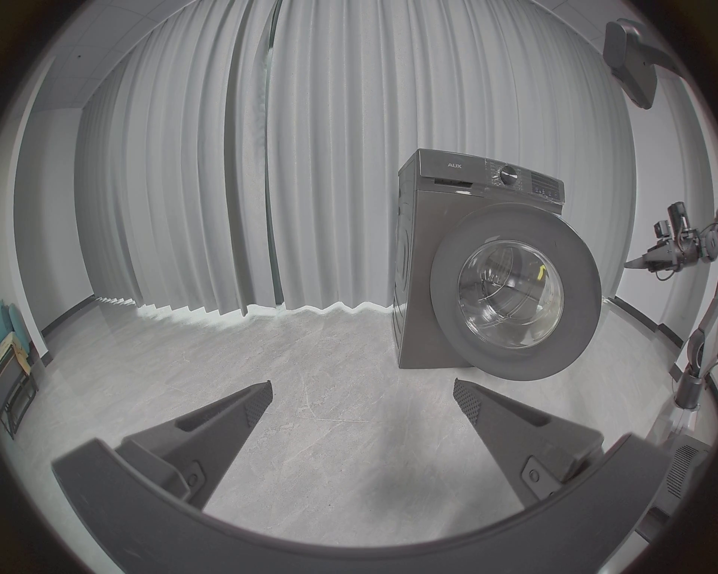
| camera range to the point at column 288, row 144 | 883 millimeters |
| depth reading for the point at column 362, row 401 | 682 millimeters |
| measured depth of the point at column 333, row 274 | 1240 millimeters |
